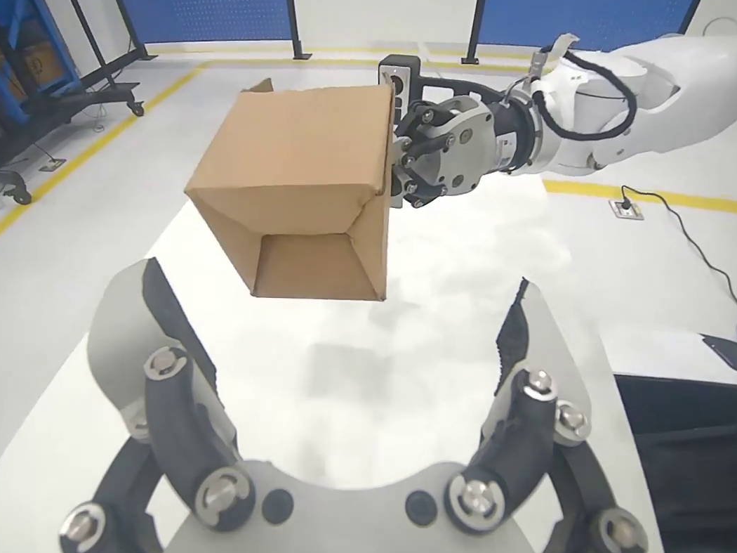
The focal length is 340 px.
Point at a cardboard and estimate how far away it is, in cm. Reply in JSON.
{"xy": [290, 185], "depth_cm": 12.9}
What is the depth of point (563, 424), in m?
0.08
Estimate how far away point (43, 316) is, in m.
1.15
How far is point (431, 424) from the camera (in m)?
0.32
